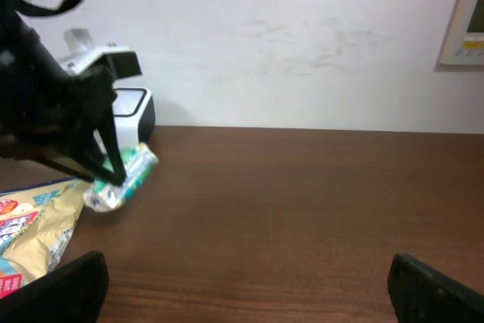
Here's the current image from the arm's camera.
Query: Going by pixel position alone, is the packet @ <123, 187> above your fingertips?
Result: yes
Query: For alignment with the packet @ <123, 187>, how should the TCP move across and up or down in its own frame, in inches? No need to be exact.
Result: 5 inches to the left and 3 inches down
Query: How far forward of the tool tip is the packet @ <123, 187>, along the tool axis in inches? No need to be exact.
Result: about 7 inches
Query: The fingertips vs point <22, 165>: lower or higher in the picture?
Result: lower
